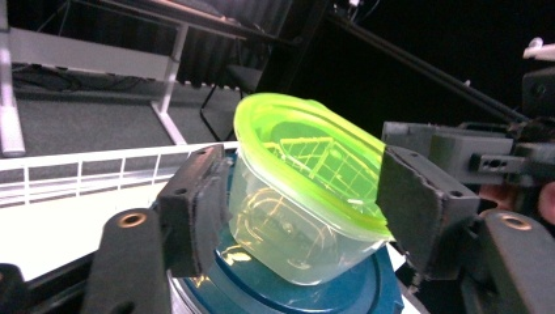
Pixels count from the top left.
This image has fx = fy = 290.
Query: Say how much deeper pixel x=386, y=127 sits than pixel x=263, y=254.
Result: 49 mm
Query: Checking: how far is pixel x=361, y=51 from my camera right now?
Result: 1277 mm
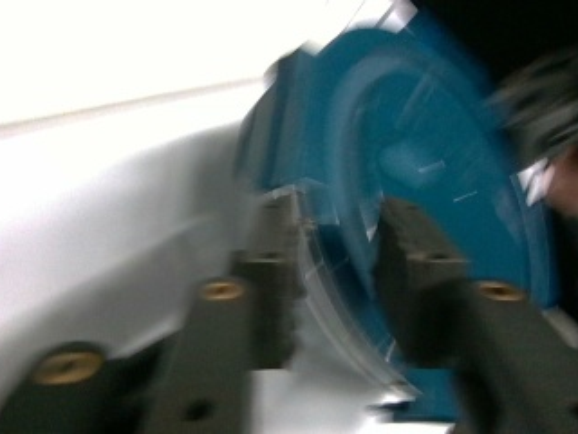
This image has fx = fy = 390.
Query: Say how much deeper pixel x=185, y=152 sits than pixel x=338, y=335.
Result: 93 mm
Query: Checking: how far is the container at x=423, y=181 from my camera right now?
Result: 199 mm
